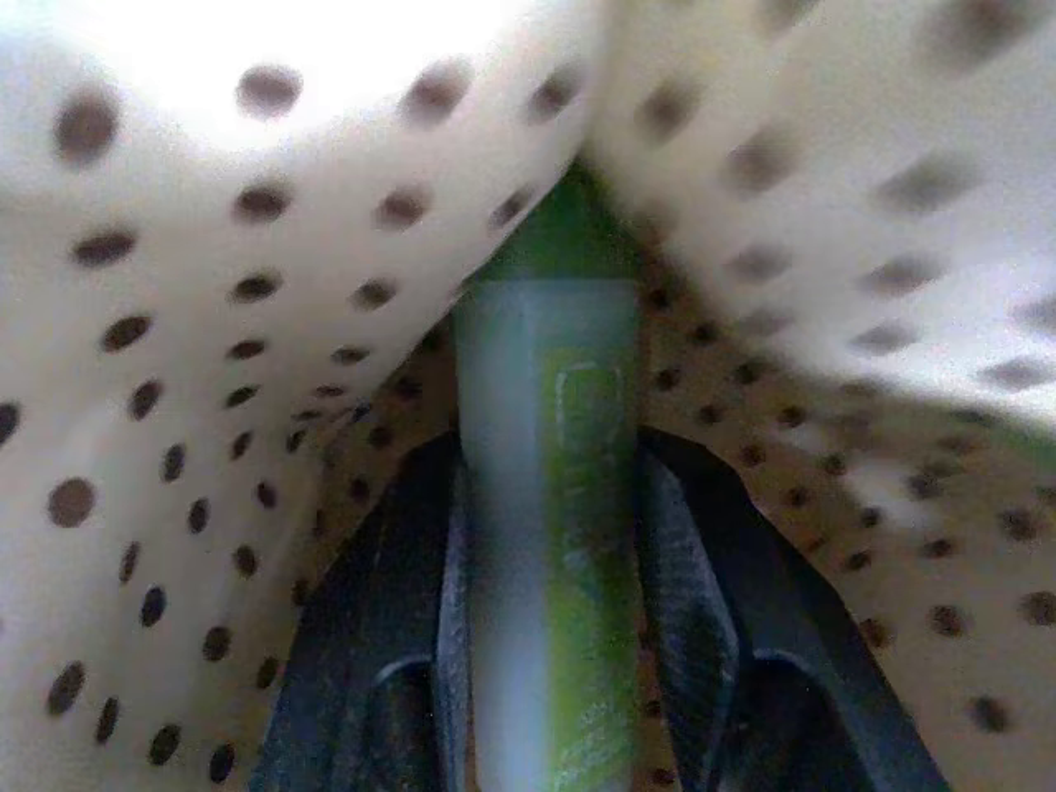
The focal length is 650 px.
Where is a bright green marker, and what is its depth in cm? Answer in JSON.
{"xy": [555, 332], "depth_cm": 7.7}
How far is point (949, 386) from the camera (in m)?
0.070
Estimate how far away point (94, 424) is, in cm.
6.2
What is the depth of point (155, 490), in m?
0.071
